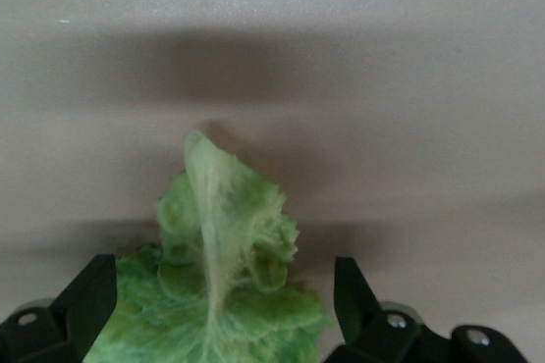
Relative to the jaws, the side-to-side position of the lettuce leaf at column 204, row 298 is 1.0 cm to the left.
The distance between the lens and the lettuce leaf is 16.3 cm.
